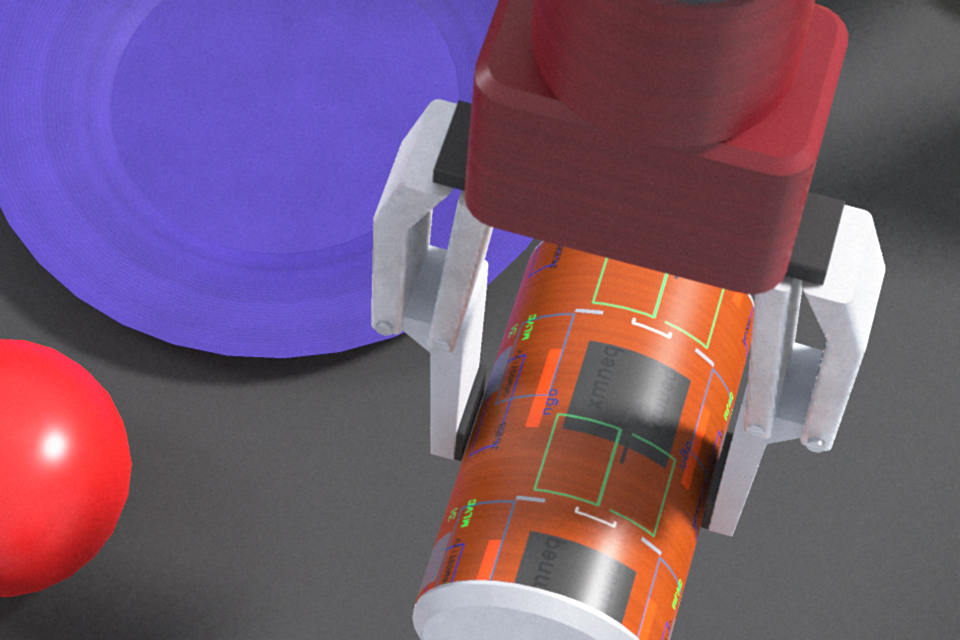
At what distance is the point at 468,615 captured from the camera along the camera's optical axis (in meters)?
0.69

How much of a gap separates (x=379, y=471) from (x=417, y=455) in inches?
0.56

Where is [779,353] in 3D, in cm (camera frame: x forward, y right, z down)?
(63.3, 7.0, 0.8)

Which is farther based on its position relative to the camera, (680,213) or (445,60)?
(445,60)

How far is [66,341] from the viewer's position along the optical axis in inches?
37.19

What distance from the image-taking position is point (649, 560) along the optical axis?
2.260 ft

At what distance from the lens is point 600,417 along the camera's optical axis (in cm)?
70.0

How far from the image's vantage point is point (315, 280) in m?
0.94

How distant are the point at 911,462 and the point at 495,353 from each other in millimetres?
148

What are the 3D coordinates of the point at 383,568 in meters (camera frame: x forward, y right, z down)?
(0.907, -0.032, 0.083)

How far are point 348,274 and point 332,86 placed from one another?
3.17 inches

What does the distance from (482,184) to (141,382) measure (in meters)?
0.37

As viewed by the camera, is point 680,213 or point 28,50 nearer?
point 680,213

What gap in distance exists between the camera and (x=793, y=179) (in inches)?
22.11

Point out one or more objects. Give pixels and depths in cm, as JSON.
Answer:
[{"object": "can", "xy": [588, 456], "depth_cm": 69.3}]

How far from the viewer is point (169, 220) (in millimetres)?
961

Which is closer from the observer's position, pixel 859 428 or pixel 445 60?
pixel 859 428

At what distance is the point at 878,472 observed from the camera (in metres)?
0.92
